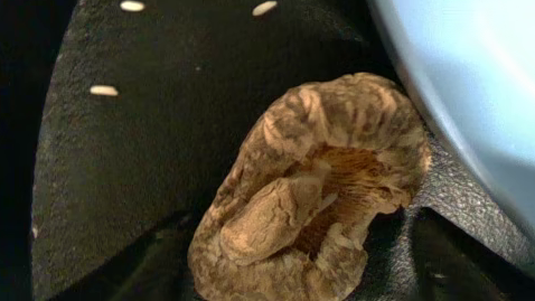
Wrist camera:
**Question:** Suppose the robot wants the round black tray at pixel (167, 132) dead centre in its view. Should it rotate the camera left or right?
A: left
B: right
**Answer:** A

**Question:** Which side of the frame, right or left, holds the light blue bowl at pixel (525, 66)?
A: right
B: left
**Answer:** A

